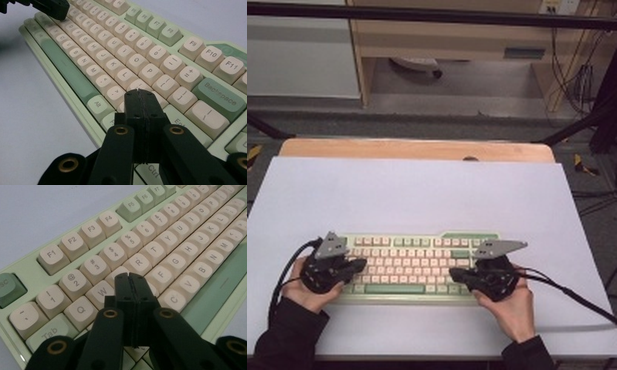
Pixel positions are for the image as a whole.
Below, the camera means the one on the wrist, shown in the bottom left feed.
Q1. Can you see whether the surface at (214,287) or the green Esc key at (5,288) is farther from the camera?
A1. surface at (214,287)

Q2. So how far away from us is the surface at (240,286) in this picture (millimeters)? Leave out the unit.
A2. 142

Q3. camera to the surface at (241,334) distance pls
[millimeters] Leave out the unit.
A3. 145

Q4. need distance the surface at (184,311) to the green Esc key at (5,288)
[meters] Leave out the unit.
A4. 0.122

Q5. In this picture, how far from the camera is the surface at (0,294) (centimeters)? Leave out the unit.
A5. 10.0

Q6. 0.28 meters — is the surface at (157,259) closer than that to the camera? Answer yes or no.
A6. Yes.

